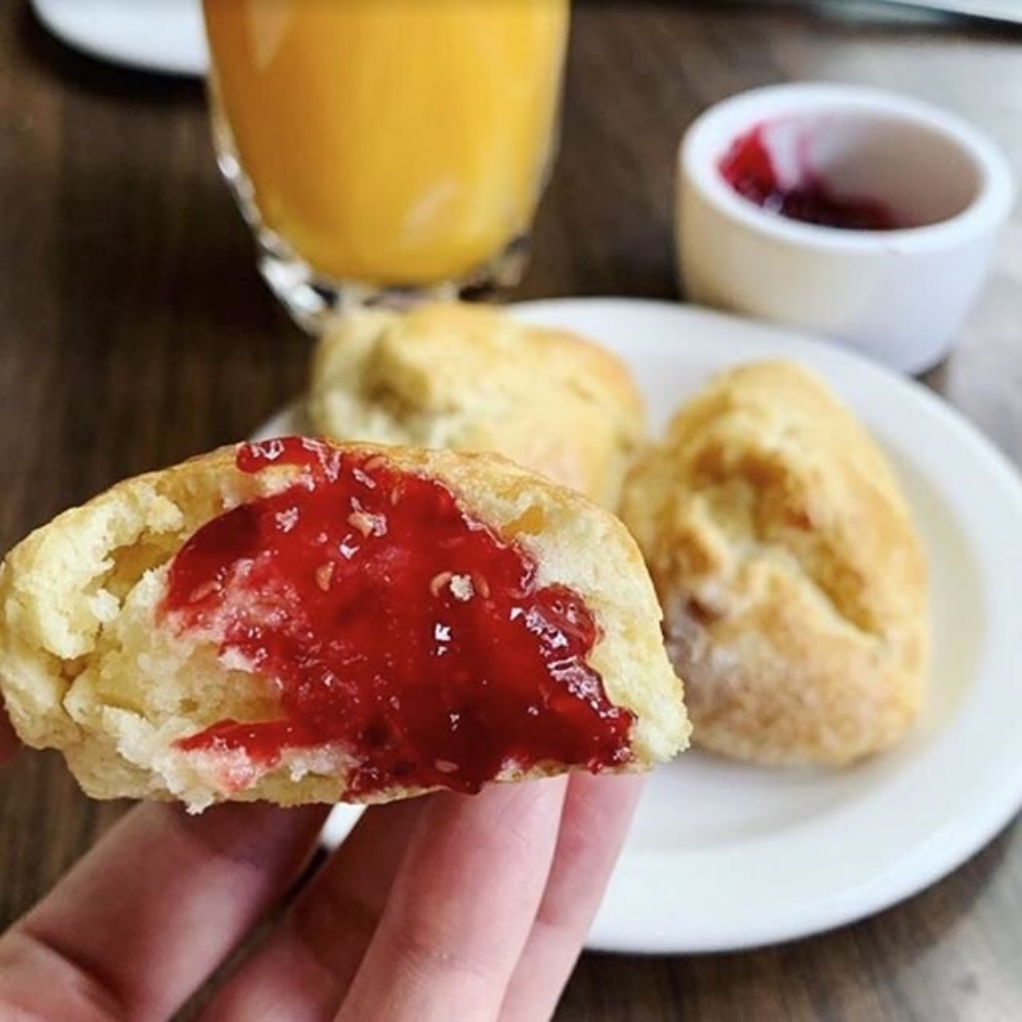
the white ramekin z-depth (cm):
46.4
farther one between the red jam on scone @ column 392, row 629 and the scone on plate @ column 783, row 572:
scone on plate
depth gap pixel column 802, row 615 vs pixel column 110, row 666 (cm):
8.5
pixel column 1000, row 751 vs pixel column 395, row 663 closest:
pixel column 395, row 663
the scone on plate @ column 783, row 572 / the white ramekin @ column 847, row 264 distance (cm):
8.9
